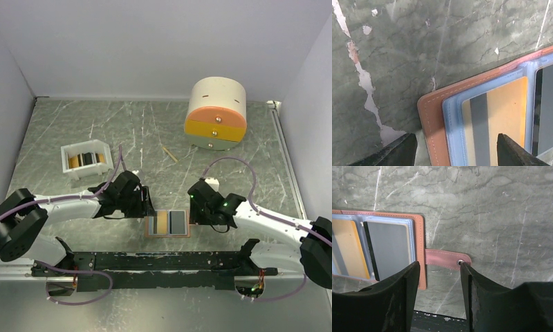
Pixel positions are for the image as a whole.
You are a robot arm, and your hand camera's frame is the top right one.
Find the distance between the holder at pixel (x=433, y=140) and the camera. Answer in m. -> ~0.155m.
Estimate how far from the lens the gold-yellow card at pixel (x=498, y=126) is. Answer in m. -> ~0.169m.
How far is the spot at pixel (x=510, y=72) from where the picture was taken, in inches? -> ~6.3in.
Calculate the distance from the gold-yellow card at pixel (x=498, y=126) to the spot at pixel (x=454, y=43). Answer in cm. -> ~6.7cm.
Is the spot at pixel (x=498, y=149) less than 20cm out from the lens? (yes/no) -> Yes.
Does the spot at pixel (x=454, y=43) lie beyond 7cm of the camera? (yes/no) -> Yes.
